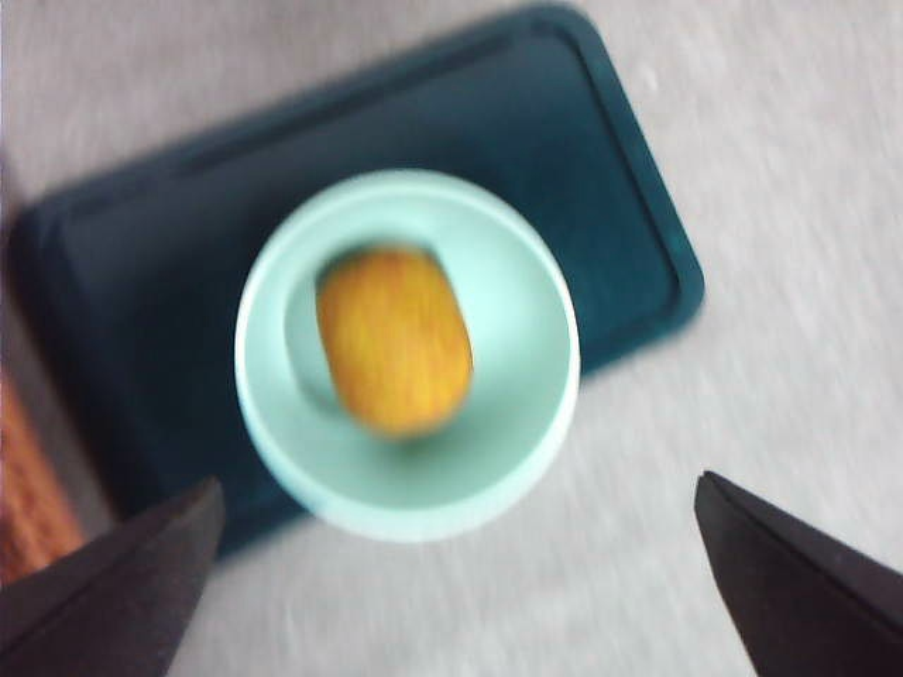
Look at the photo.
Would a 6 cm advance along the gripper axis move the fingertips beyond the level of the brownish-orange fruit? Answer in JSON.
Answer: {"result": false}
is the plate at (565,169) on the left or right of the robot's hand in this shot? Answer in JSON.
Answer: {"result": "right"}
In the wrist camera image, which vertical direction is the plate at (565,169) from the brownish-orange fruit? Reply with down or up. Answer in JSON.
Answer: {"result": "up"}
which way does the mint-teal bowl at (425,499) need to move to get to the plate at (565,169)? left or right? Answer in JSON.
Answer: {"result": "right"}
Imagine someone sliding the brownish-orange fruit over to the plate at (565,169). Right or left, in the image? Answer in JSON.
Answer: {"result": "right"}
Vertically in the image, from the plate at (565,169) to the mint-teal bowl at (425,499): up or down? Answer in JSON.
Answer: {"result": "down"}
